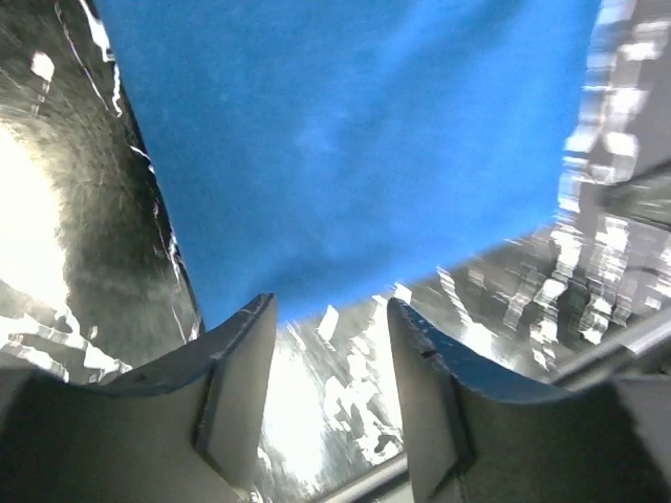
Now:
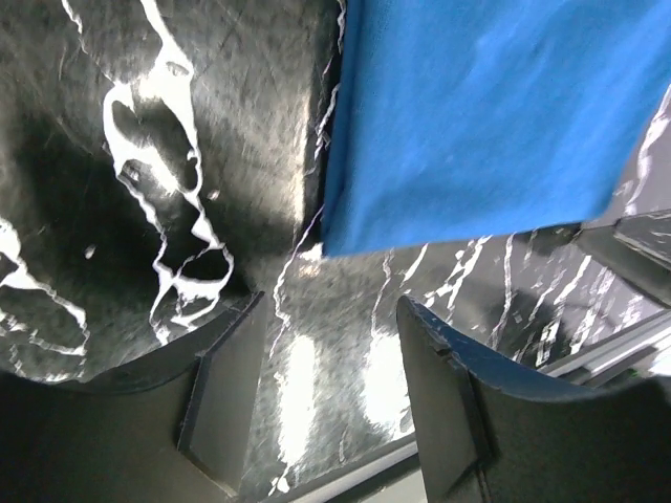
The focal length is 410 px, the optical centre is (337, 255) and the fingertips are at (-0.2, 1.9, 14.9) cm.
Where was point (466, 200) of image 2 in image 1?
[361, 260]
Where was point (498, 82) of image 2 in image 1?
[346, 158]
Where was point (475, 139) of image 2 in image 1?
[343, 211]
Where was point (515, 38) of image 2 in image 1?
[348, 116]
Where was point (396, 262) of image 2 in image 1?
[305, 331]
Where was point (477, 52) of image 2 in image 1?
[304, 147]
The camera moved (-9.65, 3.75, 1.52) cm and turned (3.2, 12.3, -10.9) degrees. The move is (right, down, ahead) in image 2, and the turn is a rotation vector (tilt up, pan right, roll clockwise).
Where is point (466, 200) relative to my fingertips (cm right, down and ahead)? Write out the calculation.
In image 1: (361, 260)
Lens distortion: small
With the camera's turn undone = (361, 260) rotated by (-3.2, -12.3, 10.9) degrees = (269, 279)
Parallax in x = 269 − 466 = -197 px
Pixels from centre = 269 − 337 = -68 px
Depth = (focal length × move right − pixels from centre × move ahead) ÷ parallax = (410 × (-9.65) − (-68) × 1.52) ÷ (-197) = (-3956.5 − (-103.36)) ÷ (-197) = -3853.14 ÷ (-197) = 19.6 cm
Right of the camera = (x − centre x) × depth ÷ focal length = (466 − 337) × 19.6 ÷ 410 = 6.2 cm
Down from the camera = (y − centre y) × depth ÷ focal length = (200 − 255) × 19.6 ÷ 410 = -2.6 cm
From the fingertips = (right, down, depth) − fingertips = (6.2, -2.6, 19.6) − (-0.2, 1.9, 14.9) = (6.4, -4.5, 4.7) cm
Is that point where the fingertips would close? no
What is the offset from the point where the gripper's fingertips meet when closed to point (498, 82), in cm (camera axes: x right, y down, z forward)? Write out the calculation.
In image 1: (346, 158)
Lens distortion: small
With the camera's turn undone = (346, 158) rotated by (-3.2, -12.3, 10.9) degrees = (274, 176)
Parallax in x = 274 − 498 = -224 px
Pixels from centre = 274 − 337 = -63 px
Depth = (focal length × move right − pixels from centre × move ahead) ÷ parallax = (410 × (-9.65) − (-63) × 1.52) ÷ (-224) = (-3956.5 − (-95.76)) ÷ (-224) = -3860.74 ÷ (-224) = 17.2 cm
Right of the camera = (x − centre x) × depth ÷ focal length = (498 − 337) × 17.2 ÷ 410 = 6.8 cm
Down from the camera = (y − centre y) × depth ÷ focal length = (82 − 255) × 17.2 ÷ 410 = -7.3 cm
From the fingertips = (right, down, depth) − fingertips = (6.8, -7.3, 17.2) − (-0.2, 1.9, 14.9) = (7.0, -9.2, 2.3) cm
Is that point where the fingertips would close? no
